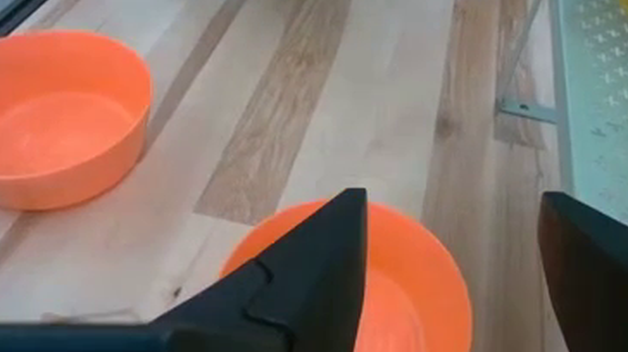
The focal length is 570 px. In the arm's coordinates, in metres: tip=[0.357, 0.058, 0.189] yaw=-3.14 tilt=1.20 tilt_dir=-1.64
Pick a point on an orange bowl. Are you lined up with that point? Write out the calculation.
Orange bowl: at (411, 347)
Going straight down, the gripper lands: below the picture
Error right in the picture: about 0.027 m
Error up in the picture: about 0.067 m
Picture right, in the arm's axes = (cos(yaw), sin(yaw)) = (cos(-3.14), sin(-3.14)) = (-1.000, -0.002)
Picture up, in the arm's axes = (-sin(yaw), cos(yaw)) = (0.002, -1.000)
Move = error right * picture right + error up * picture up = 0.027 * (-1.000, -0.002) + 0.067 * (0.002, -1.000) = (-0.027, -0.067) m
Goal = tip + move = (0.357, 0.058) + (-0.027, -0.067) = (0.330, -0.009) m
Length of the move = sqrt((-0.027)^2 + (-0.067)^2) = 0.072 m
Lined up (within 0.02 m)? 0.072 >= 0.02, so no
